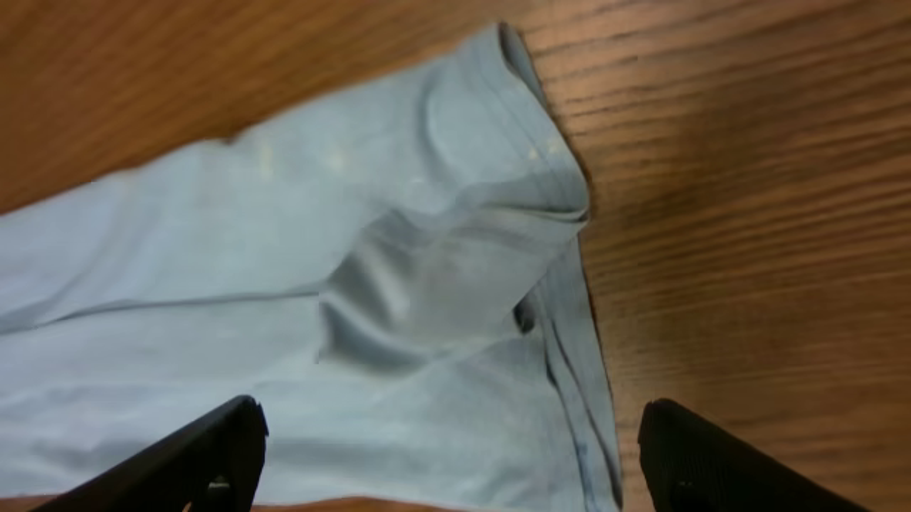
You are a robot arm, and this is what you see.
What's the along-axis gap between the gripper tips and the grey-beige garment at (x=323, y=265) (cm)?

12.2 cm.

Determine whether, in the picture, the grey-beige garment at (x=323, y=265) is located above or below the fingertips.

Above.

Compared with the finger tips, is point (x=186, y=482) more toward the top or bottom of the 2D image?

Bottom.

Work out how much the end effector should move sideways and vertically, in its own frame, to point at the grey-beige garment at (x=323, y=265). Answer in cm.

Left 6.0 cm, then down 2.3 cm.

